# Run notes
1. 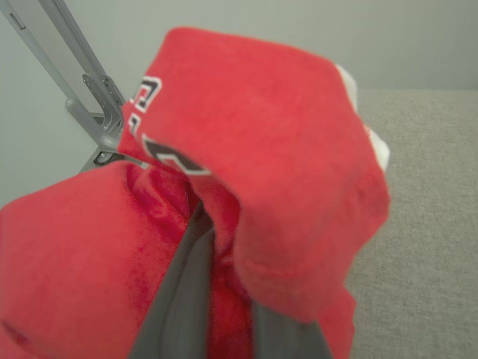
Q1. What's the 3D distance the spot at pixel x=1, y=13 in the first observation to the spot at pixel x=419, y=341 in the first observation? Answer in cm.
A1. Approx. 71.3 cm.

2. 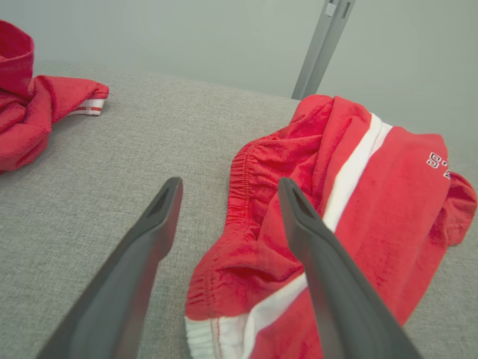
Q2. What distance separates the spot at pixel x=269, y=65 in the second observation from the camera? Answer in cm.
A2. Approx. 60.7 cm.

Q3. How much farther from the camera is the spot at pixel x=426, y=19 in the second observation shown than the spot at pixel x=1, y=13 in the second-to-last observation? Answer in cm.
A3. 15.1 cm.

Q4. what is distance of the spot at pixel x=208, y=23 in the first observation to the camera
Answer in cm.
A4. Approx. 47.8 cm.

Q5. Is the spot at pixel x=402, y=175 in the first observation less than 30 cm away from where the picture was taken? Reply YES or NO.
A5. YES.

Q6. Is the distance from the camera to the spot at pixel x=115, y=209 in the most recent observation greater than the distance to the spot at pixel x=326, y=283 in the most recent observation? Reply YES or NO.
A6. YES.

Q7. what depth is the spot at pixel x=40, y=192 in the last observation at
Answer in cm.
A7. Approx. 16.0 cm.

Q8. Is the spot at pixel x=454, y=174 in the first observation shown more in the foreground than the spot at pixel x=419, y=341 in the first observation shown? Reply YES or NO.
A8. NO.

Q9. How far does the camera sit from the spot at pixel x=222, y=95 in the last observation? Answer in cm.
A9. Approx. 32.7 cm.

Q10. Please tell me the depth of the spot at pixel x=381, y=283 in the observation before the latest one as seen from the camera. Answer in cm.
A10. Approx. 12.1 cm.

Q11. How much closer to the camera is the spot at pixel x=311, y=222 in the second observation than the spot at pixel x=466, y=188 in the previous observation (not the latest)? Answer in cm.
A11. 5.1 cm.

